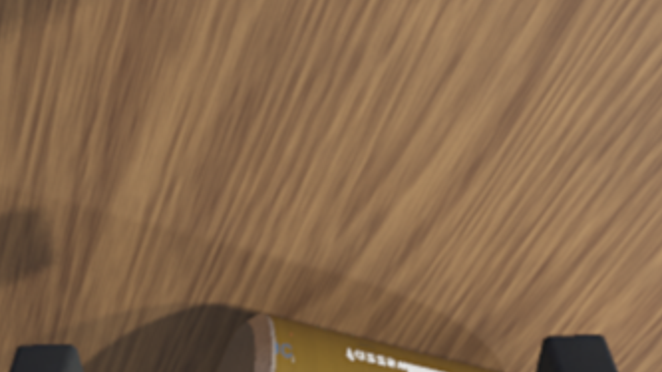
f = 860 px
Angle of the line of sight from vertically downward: 38°
